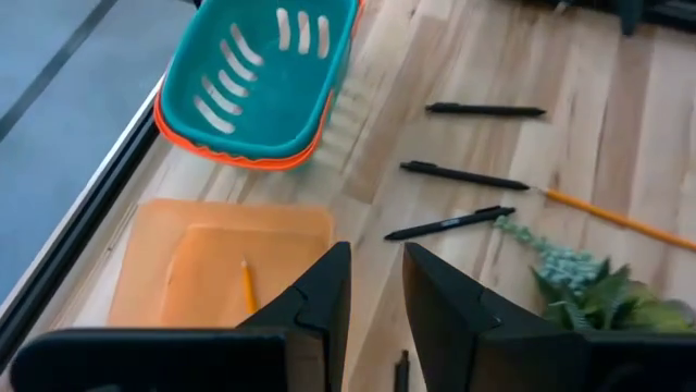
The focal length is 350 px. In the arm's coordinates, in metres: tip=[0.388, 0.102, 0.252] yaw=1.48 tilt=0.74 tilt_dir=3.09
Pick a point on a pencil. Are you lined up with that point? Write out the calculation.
Pencil: pixel (245, 265)
Spot straight below the gripper: (372, 319)
Gap right in the picture ~ -0.131 m
Gap up in the picture ~ 0.053 m
Picture right, in the arm's axes = (cos(yaw), sin(yaw)) = (cos(1.48), sin(1.48)) = (0.091, 0.996)
Picture up, in the arm's axes = (-sin(yaw), cos(yaw)) = (-0.996, 0.091)
Move = gap right * picture right + gap up * picture up = -0.131 * (0.091, 0.996) + 0.053 * (-0.996, 0.091) = (-0.065, -0.126) m
New position = tip + move = (0.388, 0.102) + (-0.065, -0.126) = (0.323, -0.024) m
Length of the move = sqrt((-0.065)**2 + (-0.126)**2) = 0.142 m
Lined up (within 0.02 m)? 0.142 >= 0.02, so no
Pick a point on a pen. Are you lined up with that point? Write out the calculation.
Pen: pixel (486, 213)
Spot straight below the gripper: (372, 319)
Gap right in the picture ~ 0.126 m
Gap up in the picture ~ 0.107 m
Picture right, in the arm's axes = (cos(yaw), sin(yaw)) = (cos(1.48), sin(1.48)) = (0.091, 0.996)
Picture up, in the arm's axes = (-sin(yaw), cos(yaw)) = (-0.996, 0.091)
Move = gap right * picture right + gap up * picture up = 0.126 * (0.091, 0.996) + 0.107 * (-0.996, 0.091) = (-0.095, 0.135) m
New position = tip + move = (0.388, 0.102) + (-0.095, 0.135) = (0.293, 0.237) m
Length of the move = sqrt((-0.095)**2 + 0.135**2) = 0.165 m
Lined up (within 0.02 m)? 0.165 >= 0.02, so no
